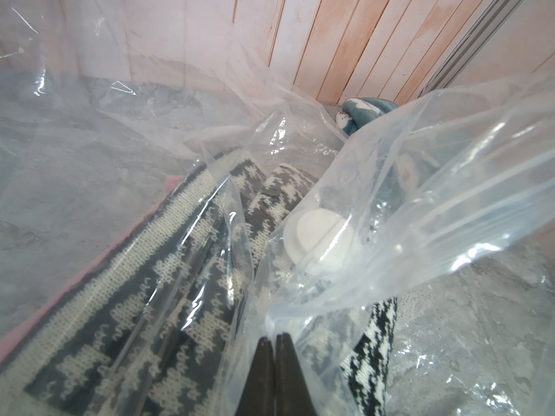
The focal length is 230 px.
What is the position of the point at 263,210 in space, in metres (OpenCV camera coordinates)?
(-0.014, 0.003, 0.223)

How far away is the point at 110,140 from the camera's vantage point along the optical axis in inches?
10.48

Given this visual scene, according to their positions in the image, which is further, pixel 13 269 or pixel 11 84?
pixel 11 84

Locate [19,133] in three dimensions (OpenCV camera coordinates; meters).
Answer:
(-0.264, -0.072, 0.237)

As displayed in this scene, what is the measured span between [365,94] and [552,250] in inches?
18.83

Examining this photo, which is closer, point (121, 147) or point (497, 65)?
point (121, 147)

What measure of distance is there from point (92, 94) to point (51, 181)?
0.136 m

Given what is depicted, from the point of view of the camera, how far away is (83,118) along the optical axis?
27.1 centimetres

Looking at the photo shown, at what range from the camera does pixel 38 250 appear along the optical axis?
0.186 meters

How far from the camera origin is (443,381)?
0.235 meters

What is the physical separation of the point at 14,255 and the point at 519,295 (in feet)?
1.985

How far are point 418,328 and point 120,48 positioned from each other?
499mm

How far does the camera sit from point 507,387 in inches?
10.12

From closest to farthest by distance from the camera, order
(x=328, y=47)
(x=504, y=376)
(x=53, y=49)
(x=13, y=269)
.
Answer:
(x=13, y=269), (x=504, y=376), (x=53, y=49), (x=328, y=47)

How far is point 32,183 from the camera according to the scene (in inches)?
8.40

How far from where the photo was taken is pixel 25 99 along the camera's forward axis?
0.261 meters

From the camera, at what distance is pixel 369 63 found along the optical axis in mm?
490
